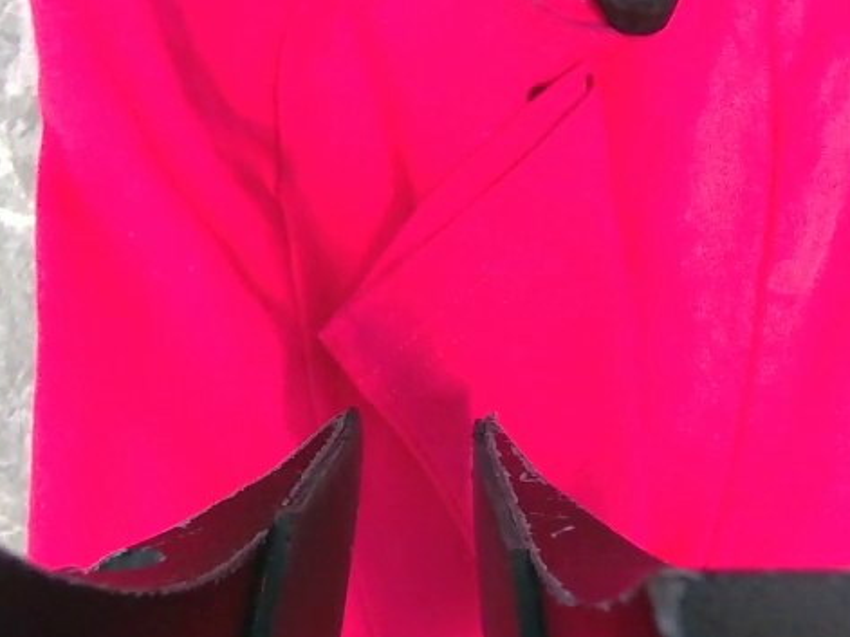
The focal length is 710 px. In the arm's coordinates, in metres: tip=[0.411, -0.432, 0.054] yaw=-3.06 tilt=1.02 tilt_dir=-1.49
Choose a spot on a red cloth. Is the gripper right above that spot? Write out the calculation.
Red cloth: pixel (360, 161)
Spot straight below the gripper: (418, 437)
Gap right in the picture ~ -0.016 m
Gap up in the picture ~ 0.070 m
Picture right, in the arm's axes = (cos(yaw), sin(yaw)) = (cos(-3.06), sin(-3.06)) = (-0.997, -0.082)
Picture up, in the arm's axes = (-sin(yaw), cos(yaw)) = (0.082, -0.997)
Move = gap right * picture right + gap up * picture up = -0.016 * (-0.997, -0.082) + 0.070 * (0.082, -0.997) = (0.022, -0.068) m
New position = tip + move = (0.411, -0.432) + (0.022, -0.068) = (0.433, -0.500) m
Length of the move = sqrt(0.022**2 + (-0.068)**2) = 0.071 m
Lined up (within 0.02 m)? 0.071 >= 0.02, so no
